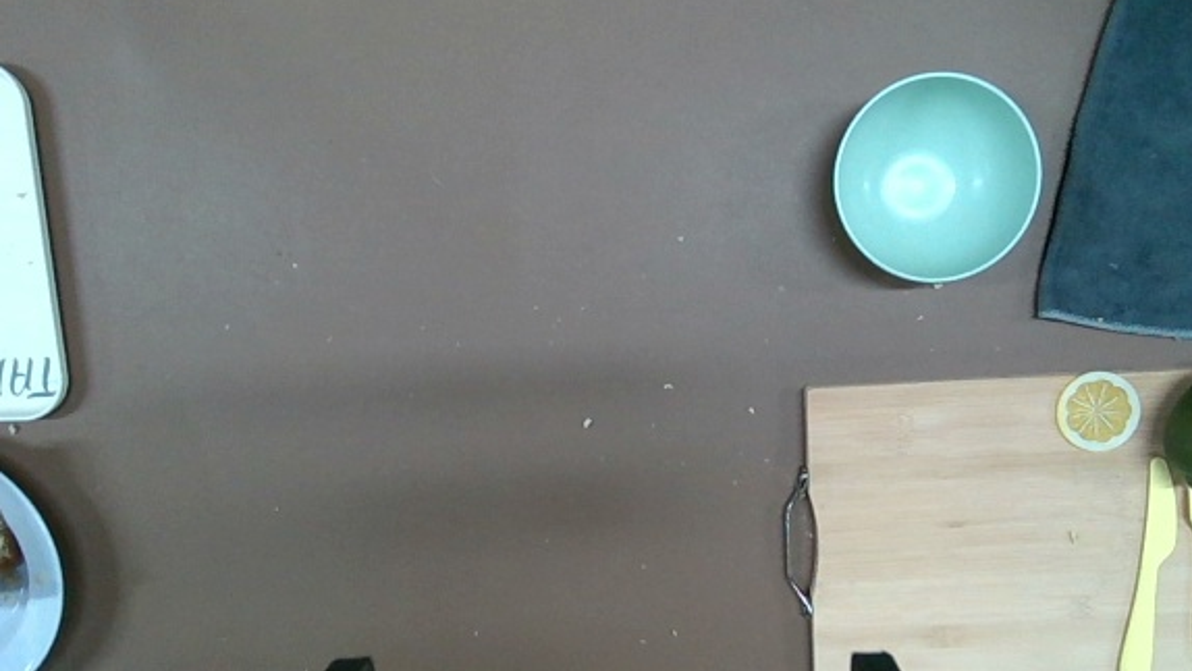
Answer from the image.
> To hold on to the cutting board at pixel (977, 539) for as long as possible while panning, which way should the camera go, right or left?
Right
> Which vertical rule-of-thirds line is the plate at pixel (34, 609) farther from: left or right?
Right
